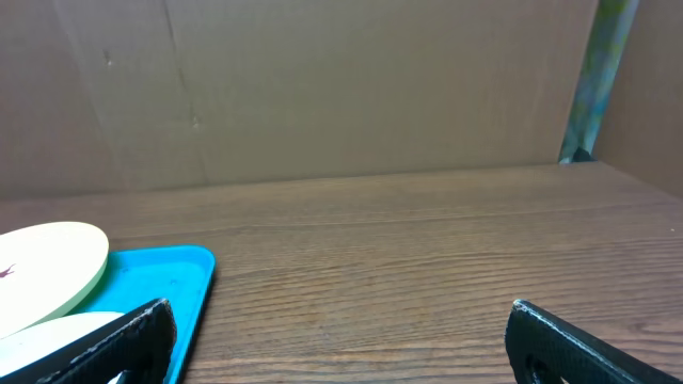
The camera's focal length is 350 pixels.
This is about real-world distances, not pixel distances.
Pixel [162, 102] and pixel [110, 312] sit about 13 inches from each other.
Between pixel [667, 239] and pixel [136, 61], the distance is 30 inches.
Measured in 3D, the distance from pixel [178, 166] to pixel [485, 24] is 22 inches.
